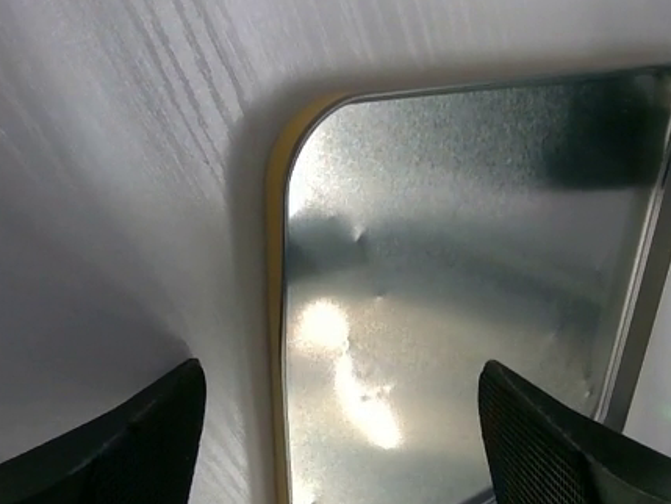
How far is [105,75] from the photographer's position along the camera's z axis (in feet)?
0.377

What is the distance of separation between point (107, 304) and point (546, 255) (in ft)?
0.494

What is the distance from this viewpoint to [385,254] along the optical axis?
0.559 ft

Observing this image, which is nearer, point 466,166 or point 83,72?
point 83,72

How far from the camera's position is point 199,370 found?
14.0 centimetres

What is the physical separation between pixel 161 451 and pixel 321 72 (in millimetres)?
87

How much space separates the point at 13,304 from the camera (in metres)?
0.118

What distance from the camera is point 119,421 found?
4.04 inches

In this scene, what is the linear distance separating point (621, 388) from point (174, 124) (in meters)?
0.257

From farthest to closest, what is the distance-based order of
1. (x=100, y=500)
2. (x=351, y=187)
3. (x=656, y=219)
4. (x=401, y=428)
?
(x=656, y=219) > (x=401, y=428) > (x=351, y=187) > (x=100, y=500)

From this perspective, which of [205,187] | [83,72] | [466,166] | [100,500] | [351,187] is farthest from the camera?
[466,166]

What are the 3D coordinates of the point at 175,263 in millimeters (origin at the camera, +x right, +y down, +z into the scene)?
(-35, 3, 135)

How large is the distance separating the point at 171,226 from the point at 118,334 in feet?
0.086

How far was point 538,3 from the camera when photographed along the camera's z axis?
0.171m

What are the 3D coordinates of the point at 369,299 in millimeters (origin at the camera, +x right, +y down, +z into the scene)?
(10, 14, 173)

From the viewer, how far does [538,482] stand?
0.098 metres

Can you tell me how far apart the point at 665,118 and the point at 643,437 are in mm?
198

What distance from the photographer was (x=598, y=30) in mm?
190

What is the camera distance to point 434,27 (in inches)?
6.05

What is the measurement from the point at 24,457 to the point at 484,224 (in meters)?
0.142

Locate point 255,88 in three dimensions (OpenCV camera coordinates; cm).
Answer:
(-1.7, -3.4, 13.2)

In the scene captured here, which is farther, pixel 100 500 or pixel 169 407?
pixel 169 407
